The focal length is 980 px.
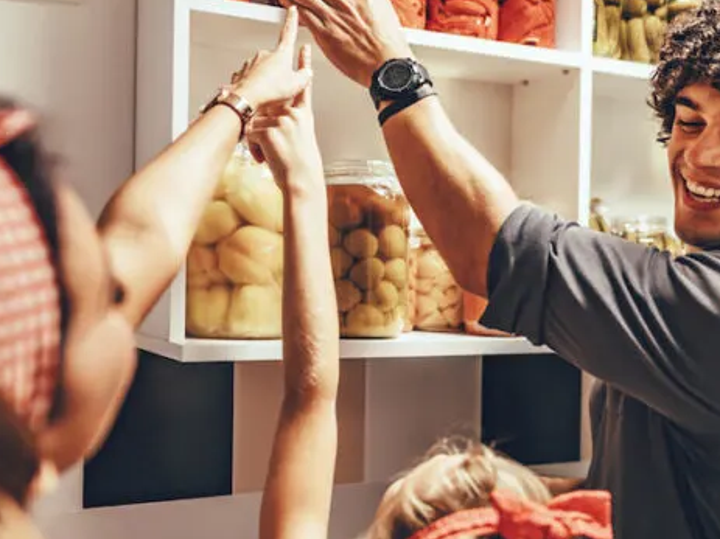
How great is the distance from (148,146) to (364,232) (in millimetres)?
263

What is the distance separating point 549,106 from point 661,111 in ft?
0.47

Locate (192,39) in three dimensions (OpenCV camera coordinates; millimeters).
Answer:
(-199, -271, 1142)

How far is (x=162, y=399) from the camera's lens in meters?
1.20

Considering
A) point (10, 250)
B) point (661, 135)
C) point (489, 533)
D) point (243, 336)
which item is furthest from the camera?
point (661, 135)

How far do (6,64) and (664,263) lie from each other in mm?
737

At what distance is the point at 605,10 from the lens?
4.38ft

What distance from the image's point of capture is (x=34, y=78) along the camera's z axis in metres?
1.09

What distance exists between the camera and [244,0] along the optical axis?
3.50 feet

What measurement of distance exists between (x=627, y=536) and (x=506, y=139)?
1.89 feet

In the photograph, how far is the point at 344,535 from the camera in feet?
4.47

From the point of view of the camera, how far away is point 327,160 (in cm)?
127

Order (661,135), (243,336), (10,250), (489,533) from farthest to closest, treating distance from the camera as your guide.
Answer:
1. (661,135)
2. (243,336)
3. (489,533)
4. (10,250)

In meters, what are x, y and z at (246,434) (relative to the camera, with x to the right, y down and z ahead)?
(-0.15, 0.21, 1.26)

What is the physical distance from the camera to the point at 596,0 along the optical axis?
1332mm

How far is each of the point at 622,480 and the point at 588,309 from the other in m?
0.26

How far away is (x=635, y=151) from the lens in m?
1.59

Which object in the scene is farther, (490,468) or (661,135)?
(661,135)

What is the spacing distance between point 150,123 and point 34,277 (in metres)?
0.65

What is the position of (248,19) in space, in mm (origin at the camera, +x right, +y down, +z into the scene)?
(-122, -271, 1053)

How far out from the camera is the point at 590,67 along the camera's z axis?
4.18ft

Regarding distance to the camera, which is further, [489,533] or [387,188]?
[387,188]

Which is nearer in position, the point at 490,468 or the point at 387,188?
the point at 490,468
